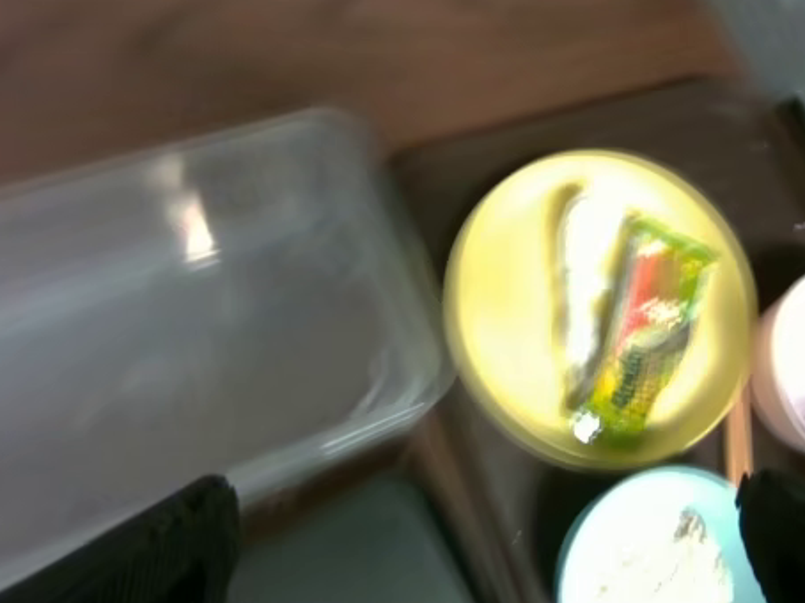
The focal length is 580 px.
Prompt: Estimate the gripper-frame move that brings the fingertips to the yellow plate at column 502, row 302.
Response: right 1.1 cm, down 8.0 cm, forward 23.2 cm

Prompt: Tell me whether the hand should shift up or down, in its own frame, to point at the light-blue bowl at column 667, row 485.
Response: down

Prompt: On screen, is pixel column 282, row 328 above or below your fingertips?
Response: above

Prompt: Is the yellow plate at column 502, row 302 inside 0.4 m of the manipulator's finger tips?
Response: yes

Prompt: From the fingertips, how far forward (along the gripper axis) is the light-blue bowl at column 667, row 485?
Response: 16.8 cm

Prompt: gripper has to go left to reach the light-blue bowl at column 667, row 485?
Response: no

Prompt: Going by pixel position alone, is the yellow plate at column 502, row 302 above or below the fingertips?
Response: above

